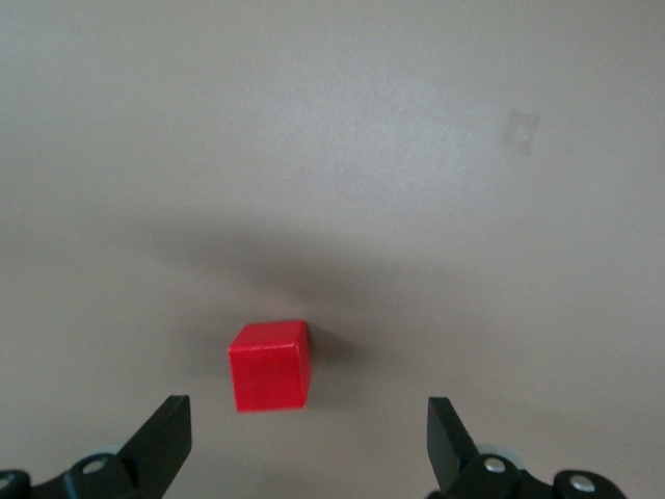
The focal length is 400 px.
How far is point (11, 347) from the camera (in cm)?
32.3
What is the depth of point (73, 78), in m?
0.29
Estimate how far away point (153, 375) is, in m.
0.33
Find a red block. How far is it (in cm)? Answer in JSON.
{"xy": [268, 366], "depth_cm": 27.3}
